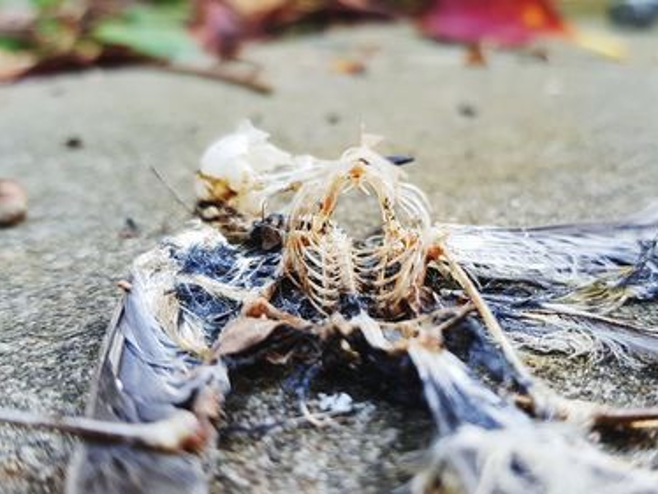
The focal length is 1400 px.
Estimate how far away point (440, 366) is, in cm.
24.4
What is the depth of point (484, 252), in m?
0.28
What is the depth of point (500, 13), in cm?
58.1
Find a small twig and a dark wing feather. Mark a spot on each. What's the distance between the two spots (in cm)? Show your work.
Small twig: at (219, 76), depth ≈ 49.2 cm
Dark wing feather: at (620, 252), depth ≈ 28.7 cm
Gap in the image plane ≈ 12.3 cm
Depth gap = 49.2 − 28.7 = 20.5 cm
Straight-line distance = √(gap in the image plane² + depth gap²) = √(12.3² + 20.5²) = 23.9 cm
